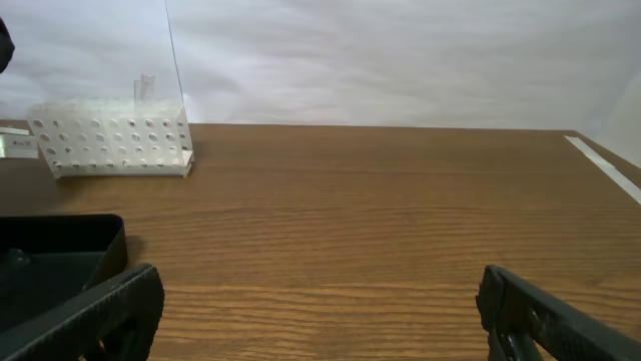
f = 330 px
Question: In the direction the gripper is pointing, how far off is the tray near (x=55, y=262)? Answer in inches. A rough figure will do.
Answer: Around 7in

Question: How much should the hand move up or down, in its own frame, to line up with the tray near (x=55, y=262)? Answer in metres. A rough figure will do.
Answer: Down: 0.15m

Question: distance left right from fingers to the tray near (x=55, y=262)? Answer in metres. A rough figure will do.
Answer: Left: 0.26m

